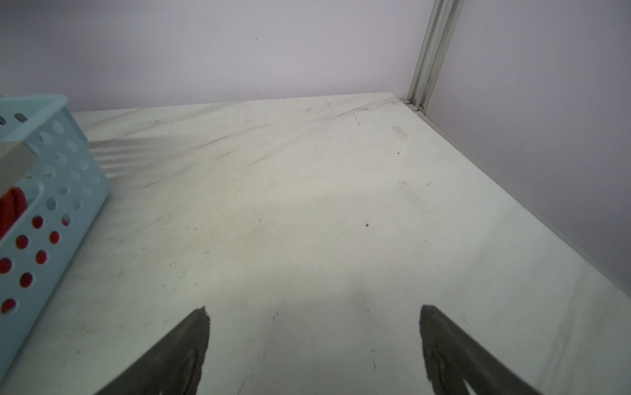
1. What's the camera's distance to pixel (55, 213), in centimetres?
15.0
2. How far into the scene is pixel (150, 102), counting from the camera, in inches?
14.3
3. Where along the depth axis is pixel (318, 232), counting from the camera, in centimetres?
19.4
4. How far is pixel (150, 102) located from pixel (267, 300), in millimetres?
378
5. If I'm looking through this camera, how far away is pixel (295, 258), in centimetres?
17.5
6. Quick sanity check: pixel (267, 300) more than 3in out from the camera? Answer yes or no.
Yes
